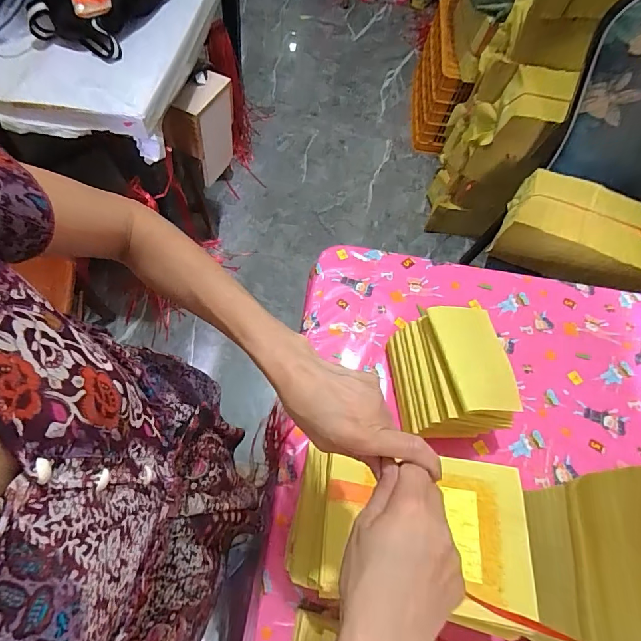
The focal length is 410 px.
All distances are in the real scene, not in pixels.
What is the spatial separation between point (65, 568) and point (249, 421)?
123.9 centimetres

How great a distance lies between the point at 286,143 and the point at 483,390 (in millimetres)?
1648

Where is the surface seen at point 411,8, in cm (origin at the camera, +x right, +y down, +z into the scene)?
(50.9, -181.7, 228.3)

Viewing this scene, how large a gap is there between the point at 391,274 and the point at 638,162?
83.9 centimetres

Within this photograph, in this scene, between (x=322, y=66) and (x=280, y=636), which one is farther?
(x=322, y=66)

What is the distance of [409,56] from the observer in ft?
6.806

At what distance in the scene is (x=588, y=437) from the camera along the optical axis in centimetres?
71.4

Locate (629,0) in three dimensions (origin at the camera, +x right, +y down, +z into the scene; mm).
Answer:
(617, -658, 857)

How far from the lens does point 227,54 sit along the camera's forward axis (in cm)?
142.3

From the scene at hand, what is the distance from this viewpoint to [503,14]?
1.294m

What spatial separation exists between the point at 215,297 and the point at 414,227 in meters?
1.524

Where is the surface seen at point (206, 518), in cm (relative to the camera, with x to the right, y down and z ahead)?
(-12.3, 20.2, 43.2)

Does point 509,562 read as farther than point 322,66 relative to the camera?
No

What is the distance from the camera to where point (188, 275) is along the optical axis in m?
0.368

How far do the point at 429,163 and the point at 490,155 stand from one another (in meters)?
0.495

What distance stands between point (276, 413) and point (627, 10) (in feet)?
3.513

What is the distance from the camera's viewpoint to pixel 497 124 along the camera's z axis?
131.6 centimetres

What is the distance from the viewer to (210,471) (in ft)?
1.483

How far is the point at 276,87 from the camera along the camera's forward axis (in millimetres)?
1995

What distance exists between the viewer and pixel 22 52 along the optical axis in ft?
2.746

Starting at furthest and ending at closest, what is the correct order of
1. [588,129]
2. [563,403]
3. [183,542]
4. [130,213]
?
[588,129] → [563,403] → [183,542] → [130,213]

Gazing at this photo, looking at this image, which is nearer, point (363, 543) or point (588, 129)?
point (363, 543)

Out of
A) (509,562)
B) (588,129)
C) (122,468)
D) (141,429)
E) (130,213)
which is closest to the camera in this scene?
(122,468)
